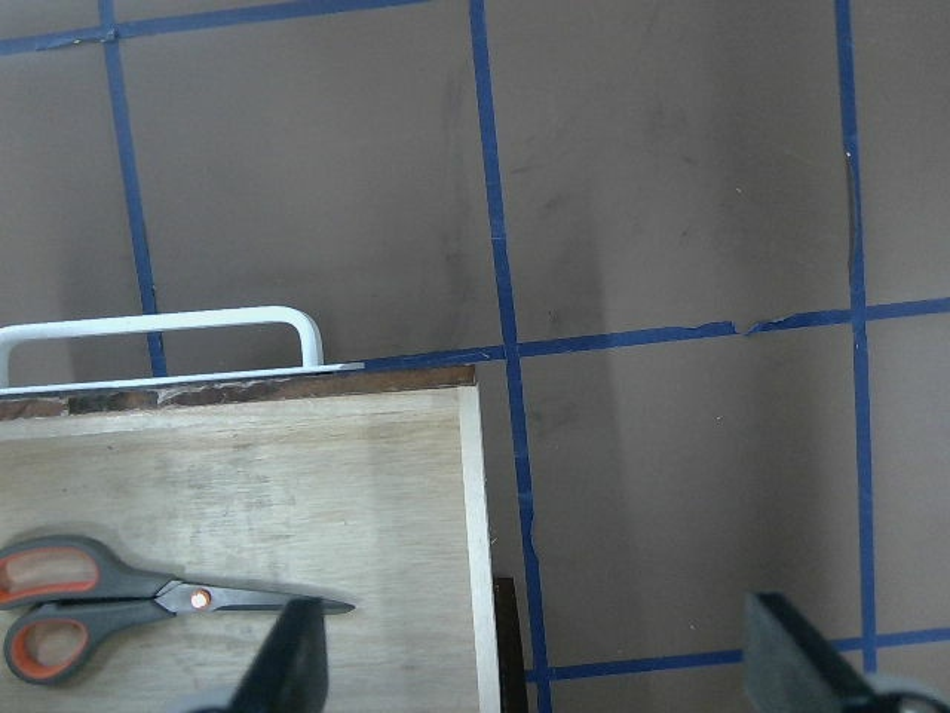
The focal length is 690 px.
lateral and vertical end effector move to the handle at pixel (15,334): 23.7 cm to the left / 5.3 cm up
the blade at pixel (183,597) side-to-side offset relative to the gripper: 16.6 cm to the left
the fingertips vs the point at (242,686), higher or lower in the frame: higher
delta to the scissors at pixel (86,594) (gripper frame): 21.5 cm to the left / 8.3 cm down / 18.9 cm forward
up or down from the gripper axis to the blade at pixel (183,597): down
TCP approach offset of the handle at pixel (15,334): 17.8 cm
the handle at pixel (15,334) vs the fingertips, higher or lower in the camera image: higher
